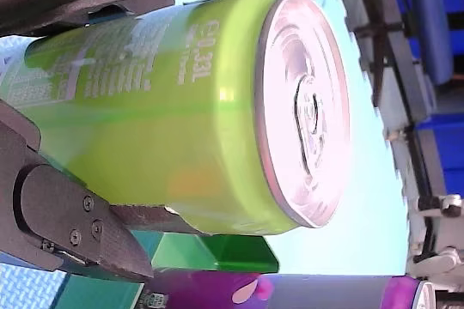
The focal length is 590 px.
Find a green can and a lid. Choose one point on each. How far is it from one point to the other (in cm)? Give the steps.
Green can: at (204, 111), depth ≈ 10.9 cm
Lid: at (302, 105), depth ≈ 11.9 cm
Gap in the image plane ≈ 2.0 cm
Depth gap = 11.9 - 10.9 = 1.0 cm
Straight-line distance = √(gap in the image plane² + depth gap²) = √(2.0² + 1.0²) = 2.2 cm
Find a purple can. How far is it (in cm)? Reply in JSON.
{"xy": [178, 293], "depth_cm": 27.1}
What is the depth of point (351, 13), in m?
2.188
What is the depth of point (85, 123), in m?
0.124
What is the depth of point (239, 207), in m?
0.114
